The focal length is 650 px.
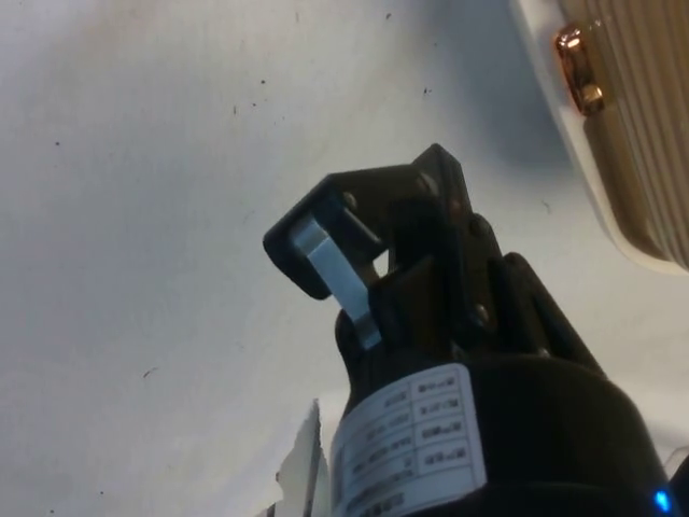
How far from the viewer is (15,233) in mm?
478

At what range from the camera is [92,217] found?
18.75 inches

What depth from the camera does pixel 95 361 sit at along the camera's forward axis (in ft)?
1.832

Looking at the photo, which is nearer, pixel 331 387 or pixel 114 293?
pixel 114 293

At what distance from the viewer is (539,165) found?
0.492 m

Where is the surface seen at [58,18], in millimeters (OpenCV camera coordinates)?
(-172, -151, 396)

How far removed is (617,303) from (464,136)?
0.229 m

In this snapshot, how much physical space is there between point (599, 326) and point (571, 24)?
0.377 m

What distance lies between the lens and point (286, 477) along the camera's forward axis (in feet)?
2.205

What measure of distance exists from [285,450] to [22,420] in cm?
24.2

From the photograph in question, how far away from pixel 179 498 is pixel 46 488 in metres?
0.127

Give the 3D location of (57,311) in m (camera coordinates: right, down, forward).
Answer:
(-0.229, 0.033, 0.523)

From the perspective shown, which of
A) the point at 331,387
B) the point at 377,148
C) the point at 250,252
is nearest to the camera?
the point at 377,148

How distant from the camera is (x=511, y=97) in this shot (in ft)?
1.497

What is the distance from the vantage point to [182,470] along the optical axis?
0.652 meters

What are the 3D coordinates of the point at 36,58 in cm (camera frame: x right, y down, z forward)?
(-19.2, -13.1, 40.8)

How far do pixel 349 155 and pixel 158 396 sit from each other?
0.287 m

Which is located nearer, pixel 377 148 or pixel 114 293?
pixel 377 148

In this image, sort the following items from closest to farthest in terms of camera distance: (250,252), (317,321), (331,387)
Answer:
(250,252)
(317,321)
(331,387)

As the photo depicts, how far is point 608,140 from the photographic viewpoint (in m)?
0.327

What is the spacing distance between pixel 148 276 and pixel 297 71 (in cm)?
20.0

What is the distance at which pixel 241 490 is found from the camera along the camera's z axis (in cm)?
68.0
